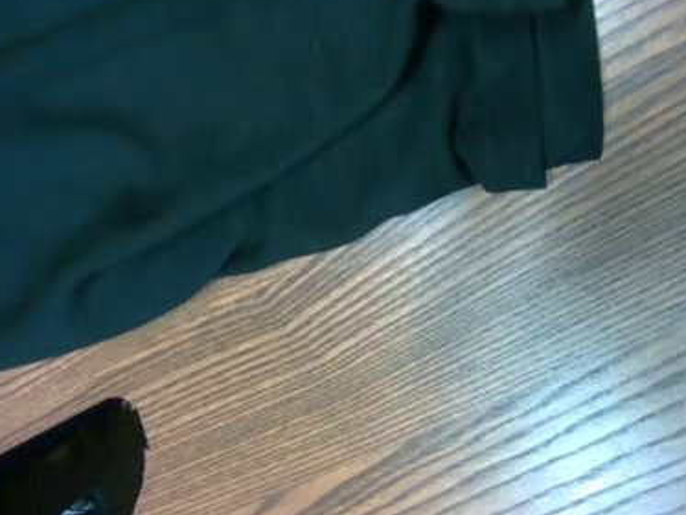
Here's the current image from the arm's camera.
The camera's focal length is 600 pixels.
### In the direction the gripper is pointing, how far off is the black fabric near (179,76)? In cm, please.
17.3

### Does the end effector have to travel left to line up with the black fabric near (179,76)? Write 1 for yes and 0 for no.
1

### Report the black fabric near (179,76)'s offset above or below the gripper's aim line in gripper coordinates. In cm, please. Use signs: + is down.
-2.1

